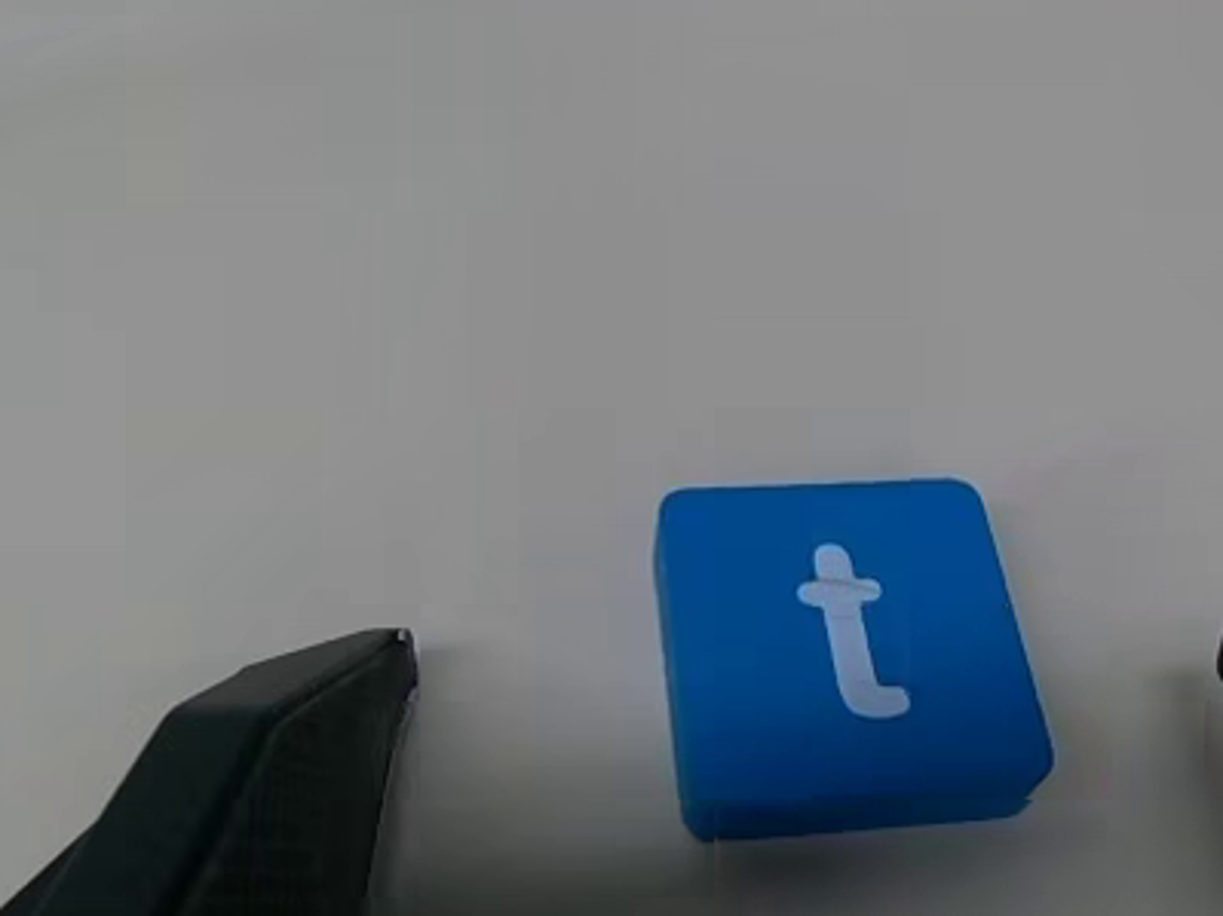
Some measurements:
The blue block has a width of 1.2 inches.
